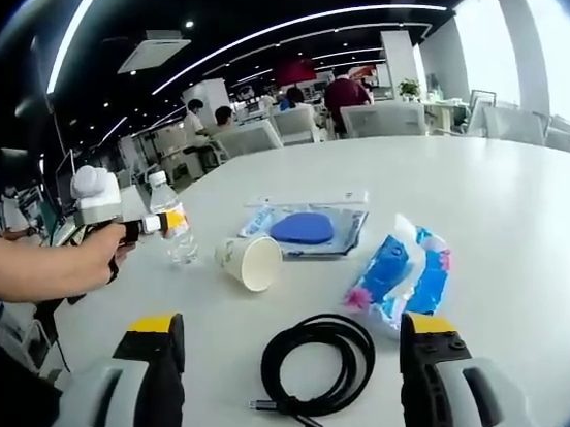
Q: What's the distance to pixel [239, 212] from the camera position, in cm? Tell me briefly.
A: Pixel [239, 212] has a depth from the camera of 53.7 cm.
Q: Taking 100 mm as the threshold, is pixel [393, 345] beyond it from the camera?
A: yes
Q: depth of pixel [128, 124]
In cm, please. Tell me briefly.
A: The distance from the camera to pixel [128, 124] is 460.7 cm.
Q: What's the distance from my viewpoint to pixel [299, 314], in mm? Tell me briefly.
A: Measured from the camera, pixel [299, 314] is 245 mm away.
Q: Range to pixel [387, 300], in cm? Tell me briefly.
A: From the lens, pixel [387, 300] is about 17.2 cm away.
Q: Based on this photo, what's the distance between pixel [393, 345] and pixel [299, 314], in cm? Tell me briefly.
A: Taking depth into account, pixel [393, 345] and pixel [299, 314] are 11.7 cm apart.
